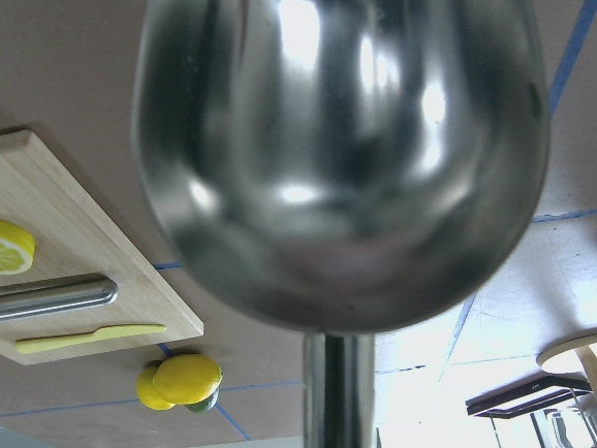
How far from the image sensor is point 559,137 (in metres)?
0.366

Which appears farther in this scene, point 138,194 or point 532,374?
point 532,374

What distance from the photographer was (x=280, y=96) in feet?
0.259

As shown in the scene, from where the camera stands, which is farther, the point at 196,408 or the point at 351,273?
the point at 196,408

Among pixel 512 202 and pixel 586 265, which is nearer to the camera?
pixel 512 202

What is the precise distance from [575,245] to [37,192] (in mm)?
503

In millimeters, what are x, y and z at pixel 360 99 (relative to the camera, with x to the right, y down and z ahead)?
(10, -21, 79)

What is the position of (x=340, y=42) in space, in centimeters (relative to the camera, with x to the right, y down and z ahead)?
(0.7, -2.9, 7.7)

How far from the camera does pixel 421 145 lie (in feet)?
0.276

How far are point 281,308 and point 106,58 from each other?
243 mm

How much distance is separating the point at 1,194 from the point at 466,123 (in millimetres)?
348

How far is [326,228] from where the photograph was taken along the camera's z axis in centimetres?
8.3

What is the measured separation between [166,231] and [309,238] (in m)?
0.032

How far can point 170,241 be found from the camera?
0.321 feet

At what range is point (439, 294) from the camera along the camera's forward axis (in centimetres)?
9.5

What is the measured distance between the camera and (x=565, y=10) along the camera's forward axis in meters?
0.279

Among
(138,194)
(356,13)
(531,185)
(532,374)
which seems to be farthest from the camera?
(532,374)

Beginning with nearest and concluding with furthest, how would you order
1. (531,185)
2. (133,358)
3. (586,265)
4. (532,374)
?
(531,185) < (586,265) < (133,358) < (532,374)

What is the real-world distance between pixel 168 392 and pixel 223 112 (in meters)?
0.607

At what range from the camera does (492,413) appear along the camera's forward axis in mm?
1022

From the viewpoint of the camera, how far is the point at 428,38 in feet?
0.265

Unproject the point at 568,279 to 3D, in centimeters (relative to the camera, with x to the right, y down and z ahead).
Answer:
(31.7, 6.5, 56.4)

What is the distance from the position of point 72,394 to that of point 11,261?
0.467m
